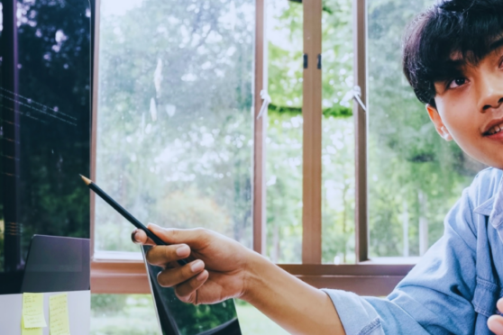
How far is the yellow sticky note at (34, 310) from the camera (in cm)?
86.8
